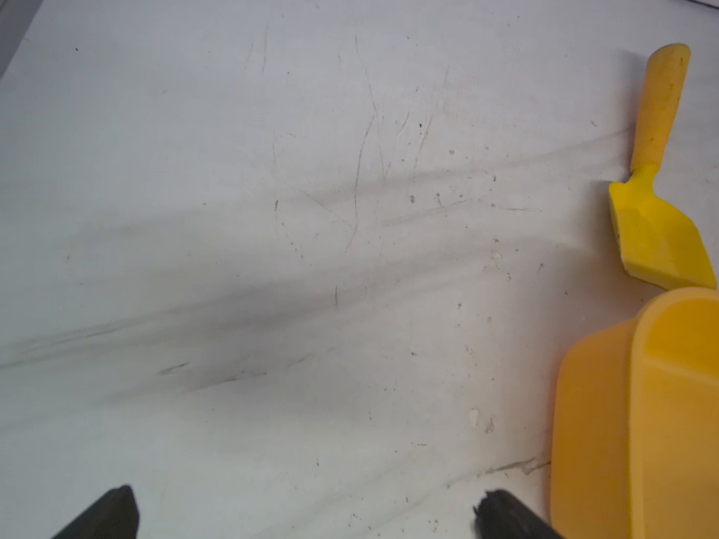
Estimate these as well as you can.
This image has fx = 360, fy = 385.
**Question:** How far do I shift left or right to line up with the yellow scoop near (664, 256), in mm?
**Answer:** 248 mm to the right

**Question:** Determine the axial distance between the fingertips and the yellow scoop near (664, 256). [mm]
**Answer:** 176 mm

